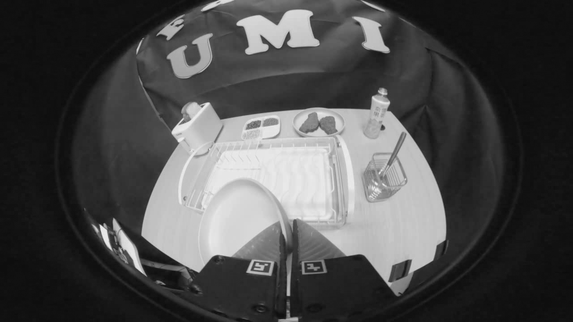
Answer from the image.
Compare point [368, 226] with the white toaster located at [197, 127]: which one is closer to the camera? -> point [368, 226]
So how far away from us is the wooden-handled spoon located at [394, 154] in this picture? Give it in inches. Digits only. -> 10.6
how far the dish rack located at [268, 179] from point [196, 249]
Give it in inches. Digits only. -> 12.6
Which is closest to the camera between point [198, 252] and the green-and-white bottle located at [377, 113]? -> point [198, 252]
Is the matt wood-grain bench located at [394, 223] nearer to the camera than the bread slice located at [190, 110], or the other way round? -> matt wood-grain bench
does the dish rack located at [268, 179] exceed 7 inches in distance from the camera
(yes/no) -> Yes
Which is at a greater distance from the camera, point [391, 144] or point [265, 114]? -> point [265, 114]
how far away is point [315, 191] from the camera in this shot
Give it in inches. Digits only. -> 13.7
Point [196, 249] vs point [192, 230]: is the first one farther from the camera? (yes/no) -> No
